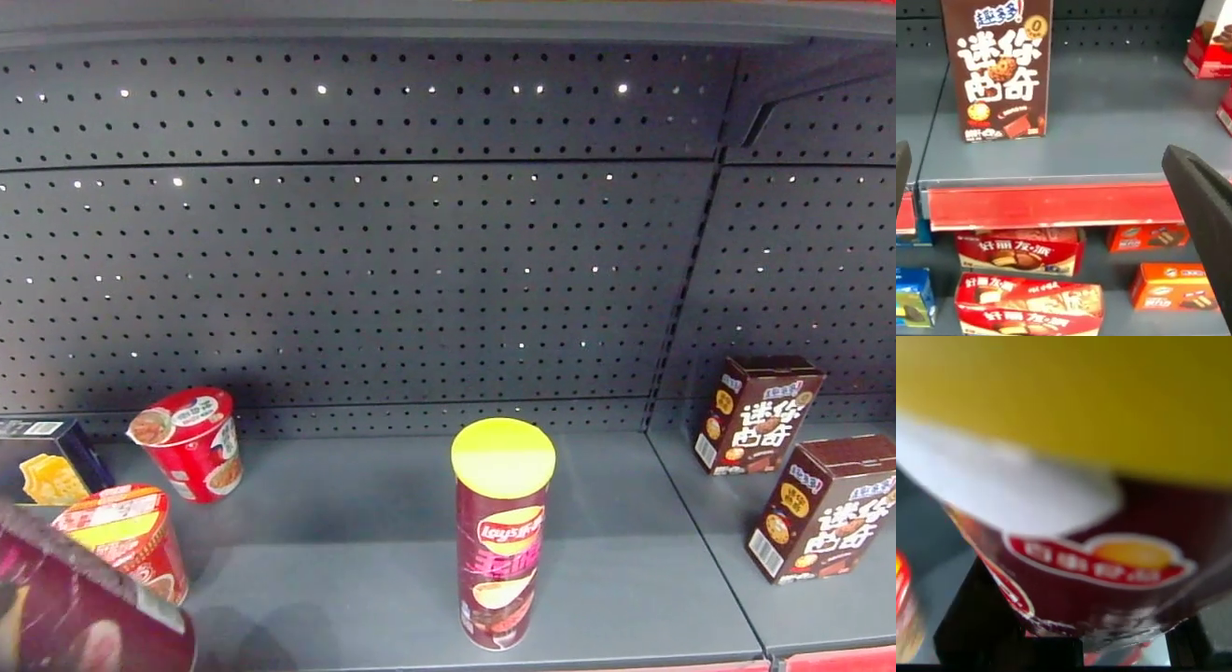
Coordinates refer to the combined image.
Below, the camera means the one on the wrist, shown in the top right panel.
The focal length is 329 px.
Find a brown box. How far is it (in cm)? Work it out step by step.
Position in the image: (994, 58)
Opposite edges: (951, 61), (1049, 61)
Size in pixels = 1049 - 951 = 98 px
True size: about 8.6 cm
Depth = focal length * true size / size in pixels = 329 * 8.6 / 98 = 28.9 cm
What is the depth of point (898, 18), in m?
0.474
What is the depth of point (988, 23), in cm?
26.5
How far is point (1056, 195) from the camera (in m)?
0.299
